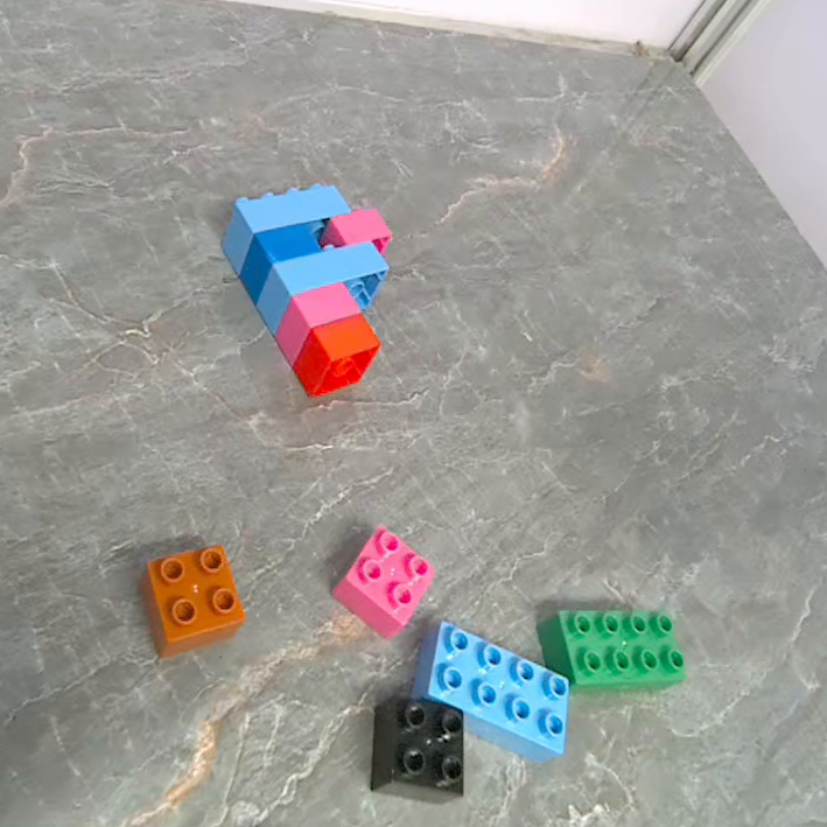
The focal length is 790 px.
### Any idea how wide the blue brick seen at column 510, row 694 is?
36mm

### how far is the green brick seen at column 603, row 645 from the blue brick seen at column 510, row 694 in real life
59mm

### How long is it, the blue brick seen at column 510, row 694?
69mm

